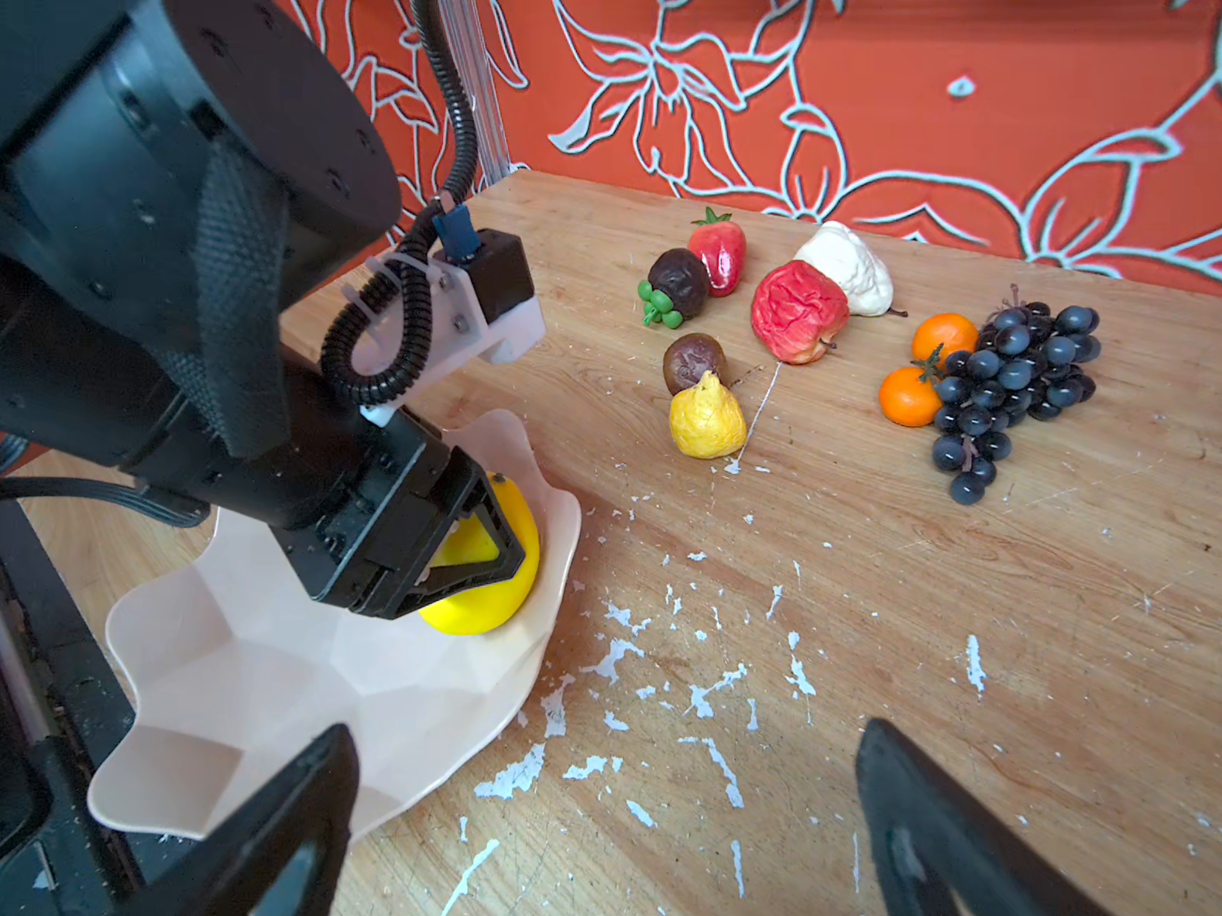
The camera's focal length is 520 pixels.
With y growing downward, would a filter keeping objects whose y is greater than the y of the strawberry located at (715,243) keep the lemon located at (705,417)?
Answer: Yes
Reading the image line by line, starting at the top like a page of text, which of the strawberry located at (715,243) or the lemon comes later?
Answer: The lemon
